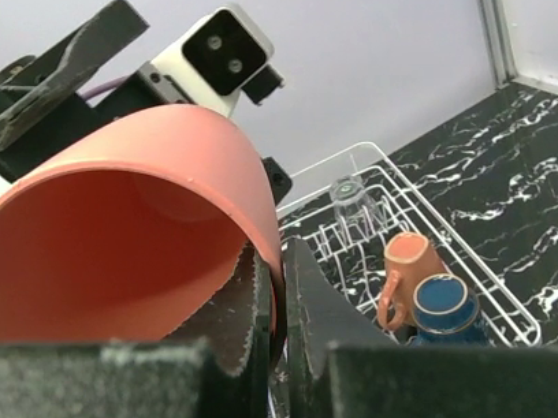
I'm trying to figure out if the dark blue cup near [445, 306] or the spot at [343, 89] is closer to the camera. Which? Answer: The dark blue cup near [445, 306].
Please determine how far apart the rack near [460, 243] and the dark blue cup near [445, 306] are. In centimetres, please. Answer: 20.3 centimetres.
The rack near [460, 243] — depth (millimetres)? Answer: 671 millimetres.
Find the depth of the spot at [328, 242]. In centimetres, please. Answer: 78.0 centimetres.
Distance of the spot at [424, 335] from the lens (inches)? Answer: 19.8 inches.
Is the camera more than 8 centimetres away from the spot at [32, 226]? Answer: Yes.
